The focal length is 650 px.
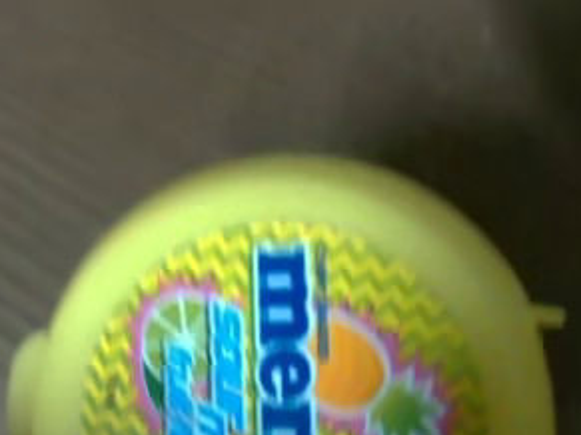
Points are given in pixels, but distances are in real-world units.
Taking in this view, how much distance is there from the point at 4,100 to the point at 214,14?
0.061 m

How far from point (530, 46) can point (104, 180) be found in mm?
109

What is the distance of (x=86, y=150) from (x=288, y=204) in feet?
0.353

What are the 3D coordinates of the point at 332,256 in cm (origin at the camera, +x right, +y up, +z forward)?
(0.5, -0.5, 7.5)

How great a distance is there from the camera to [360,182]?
78mm

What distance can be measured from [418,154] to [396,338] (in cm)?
8.9

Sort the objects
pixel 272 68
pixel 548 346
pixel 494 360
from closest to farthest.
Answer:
1. pixel 494 360
2. pixel 548 346
3. pixel 272 68

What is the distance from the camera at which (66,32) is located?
17.6 centimetres

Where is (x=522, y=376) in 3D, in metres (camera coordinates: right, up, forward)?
(0.026, -0.018, 0.073)

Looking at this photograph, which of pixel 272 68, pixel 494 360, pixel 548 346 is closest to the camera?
pixel 494 360

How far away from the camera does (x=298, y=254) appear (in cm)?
7.5

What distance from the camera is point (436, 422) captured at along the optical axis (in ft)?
0.234

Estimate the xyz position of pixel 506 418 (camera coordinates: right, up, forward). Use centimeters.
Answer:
(2.4, -2.3, 7.2)

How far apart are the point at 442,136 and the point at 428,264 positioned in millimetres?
87

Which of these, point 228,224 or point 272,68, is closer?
point 228,224

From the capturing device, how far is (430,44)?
15.9 cm

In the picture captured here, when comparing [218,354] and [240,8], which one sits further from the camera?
[240,8]

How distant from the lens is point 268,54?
165mm

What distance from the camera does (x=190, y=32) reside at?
17.0 cm

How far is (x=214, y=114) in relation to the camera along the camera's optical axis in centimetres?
16.5

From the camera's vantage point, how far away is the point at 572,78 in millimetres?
151

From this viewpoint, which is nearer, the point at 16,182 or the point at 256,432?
the point at 256,432
